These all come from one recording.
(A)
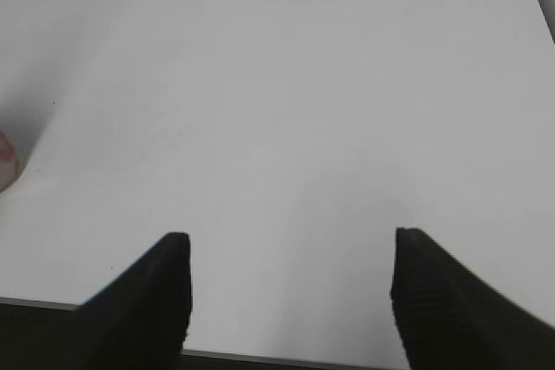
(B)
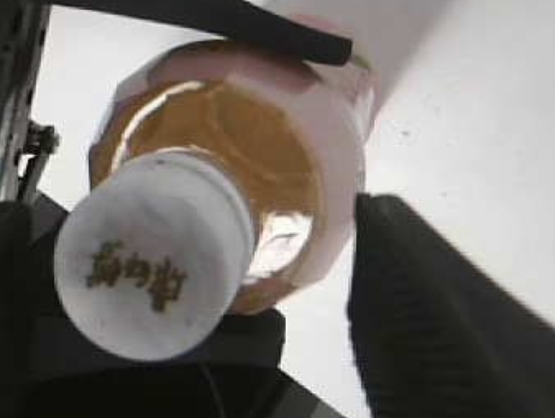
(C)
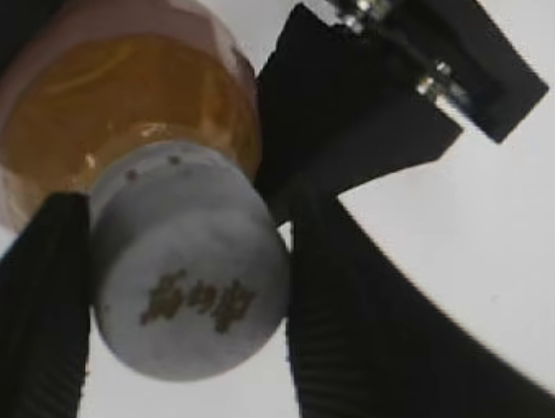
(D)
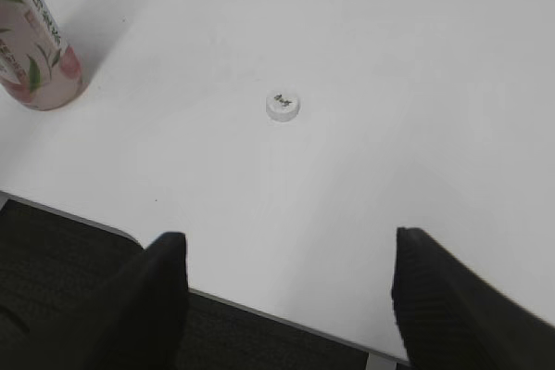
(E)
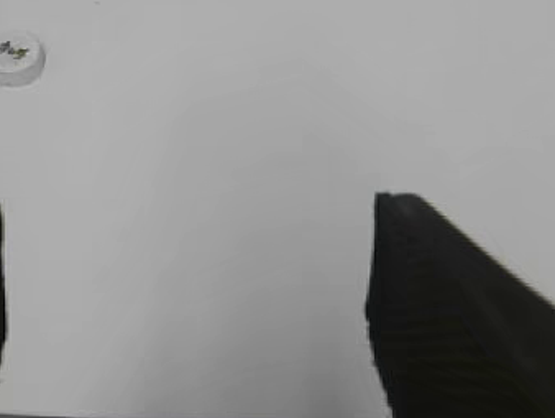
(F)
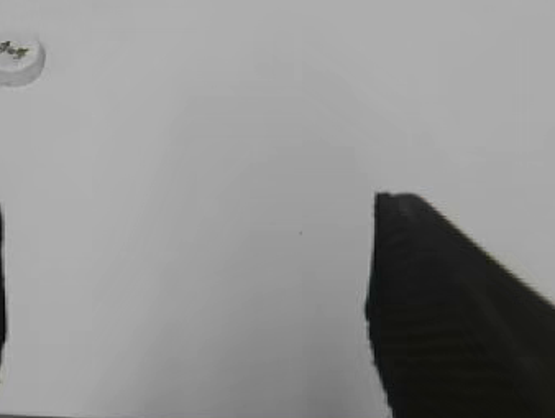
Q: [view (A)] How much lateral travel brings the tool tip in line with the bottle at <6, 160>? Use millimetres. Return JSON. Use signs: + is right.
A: {"right_mm": -245}
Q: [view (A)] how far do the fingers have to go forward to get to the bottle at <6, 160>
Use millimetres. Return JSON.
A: {"estimate_mm": 273}
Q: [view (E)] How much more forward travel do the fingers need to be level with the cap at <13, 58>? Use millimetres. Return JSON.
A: {"estimate_mm": 294}
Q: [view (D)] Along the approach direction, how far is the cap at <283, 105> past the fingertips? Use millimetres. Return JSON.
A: {"estimate_mm": 295}
